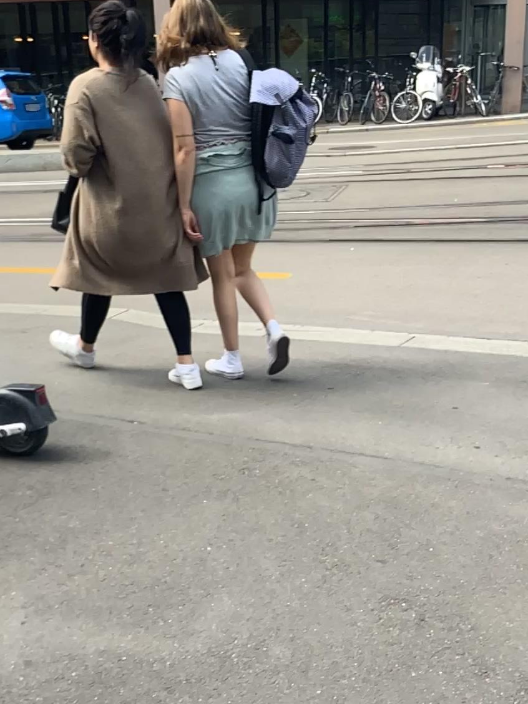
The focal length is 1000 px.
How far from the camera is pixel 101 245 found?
4.42 meters

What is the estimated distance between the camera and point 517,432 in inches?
148

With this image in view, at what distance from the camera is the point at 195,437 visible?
3.86 meters

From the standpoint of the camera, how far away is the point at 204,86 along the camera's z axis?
423 cm

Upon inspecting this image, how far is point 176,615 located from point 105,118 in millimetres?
2450

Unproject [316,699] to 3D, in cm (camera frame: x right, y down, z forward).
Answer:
(12, 80, 226)

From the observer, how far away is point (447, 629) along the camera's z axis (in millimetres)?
2503

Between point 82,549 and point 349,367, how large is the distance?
2005 millimetres

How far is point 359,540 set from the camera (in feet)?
9.78

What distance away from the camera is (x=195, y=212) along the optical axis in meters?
4.34

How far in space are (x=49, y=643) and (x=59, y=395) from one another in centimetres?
206

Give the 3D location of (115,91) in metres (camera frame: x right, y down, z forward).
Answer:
(-0.63, -1.11, 4.32)

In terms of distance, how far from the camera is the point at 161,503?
3293mm

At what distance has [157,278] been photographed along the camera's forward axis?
4.43 m

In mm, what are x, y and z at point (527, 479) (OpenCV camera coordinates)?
(890, 431, 3347)
